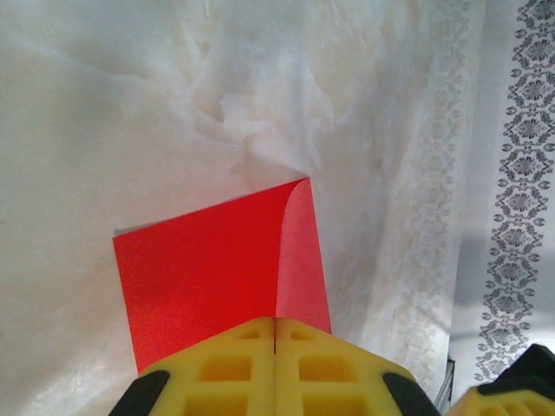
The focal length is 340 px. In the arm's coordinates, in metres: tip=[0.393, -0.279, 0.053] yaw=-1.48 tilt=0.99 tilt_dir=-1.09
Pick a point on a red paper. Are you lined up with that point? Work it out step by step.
Red paper: at (206, 270)
Going straight down, the gripper lands at: (191, 305)
Offset right in the image ~ 0.007 m
Offset up in the image ~ 0.010 m
Image right, in the arm's axes = (cos(yaw), sin(yaw)) = (cos(-1.48), sin(-1.48)) = (0.091, -0.996)
Image up, in the arm's axes = (-sin(yaw), cos(yaw)) = (0.996, 0.091)
Move = offset right * image right + offset up * image up = 0.007 * (0.091, -0.996) + 0.010 * (0.996, 0.091) = (0.011, -0.006) m
New position = tip + move = (0.393, -0.279) + (0.011, -0.006) = (0.404, -0.285) m
Length of the move = sqrt(0.011**2 + (-0.006)**2) = 0.013 m
Lined up (within 0.02 m)? 0.013 < 0.02, so yes
